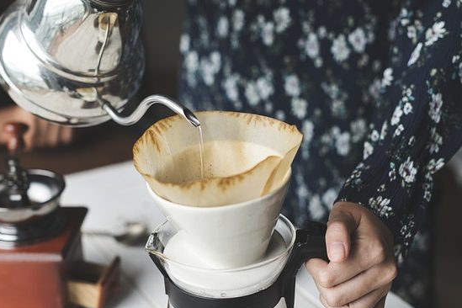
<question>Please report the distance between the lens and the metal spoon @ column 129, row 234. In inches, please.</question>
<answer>39 in.</answer>
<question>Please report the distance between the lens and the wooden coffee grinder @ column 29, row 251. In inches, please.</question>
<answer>33 in.</answer>
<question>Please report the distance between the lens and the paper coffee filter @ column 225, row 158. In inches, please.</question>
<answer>27 in.</answer>
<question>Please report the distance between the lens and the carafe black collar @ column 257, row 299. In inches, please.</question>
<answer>26 in.</answer>
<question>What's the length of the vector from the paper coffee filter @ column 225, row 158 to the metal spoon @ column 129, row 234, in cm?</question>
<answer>31 cm.</answer>
